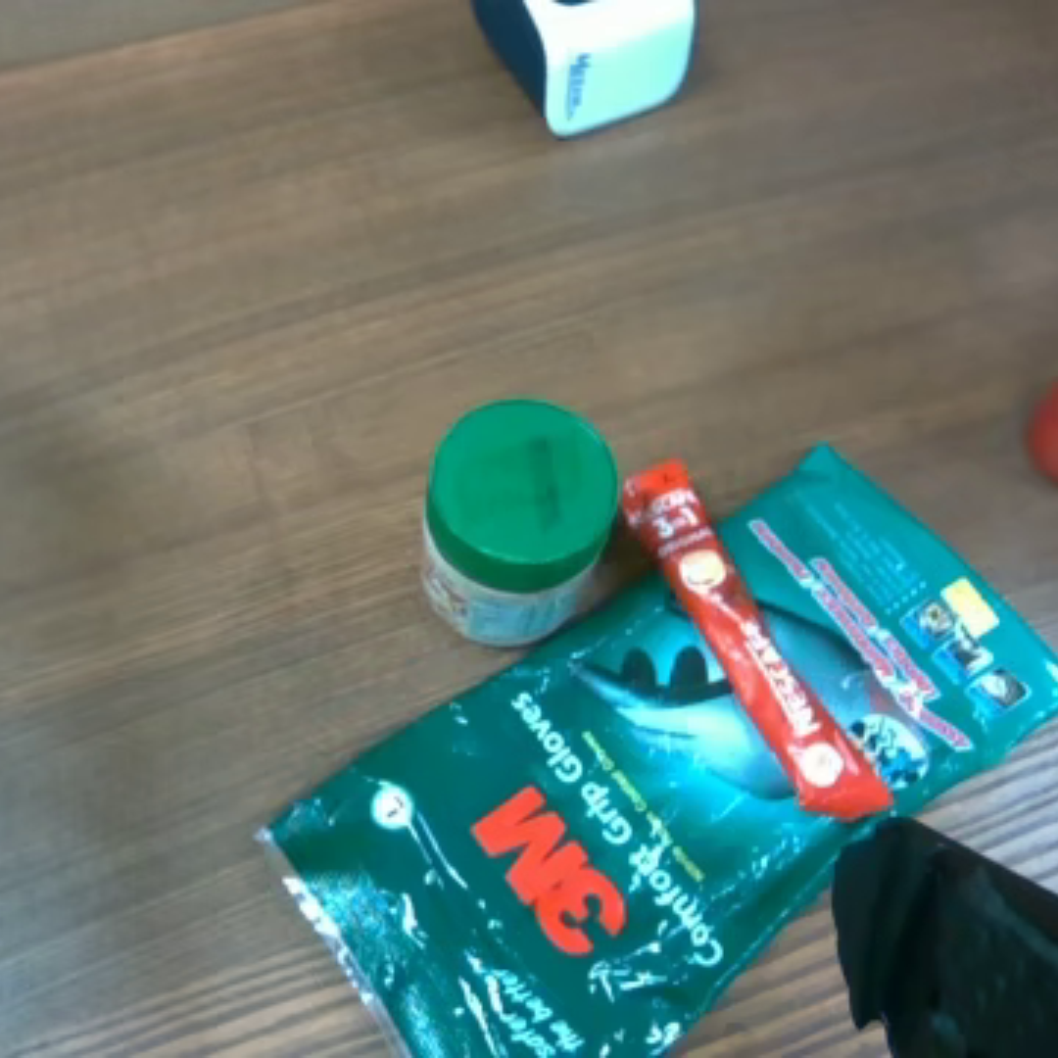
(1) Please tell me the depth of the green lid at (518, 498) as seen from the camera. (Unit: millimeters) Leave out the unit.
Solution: 324
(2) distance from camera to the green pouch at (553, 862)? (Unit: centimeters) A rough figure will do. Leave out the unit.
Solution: 33
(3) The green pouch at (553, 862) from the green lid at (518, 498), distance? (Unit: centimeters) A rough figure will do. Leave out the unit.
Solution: 13
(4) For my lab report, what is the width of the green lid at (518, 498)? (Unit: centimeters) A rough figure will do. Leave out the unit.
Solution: 6
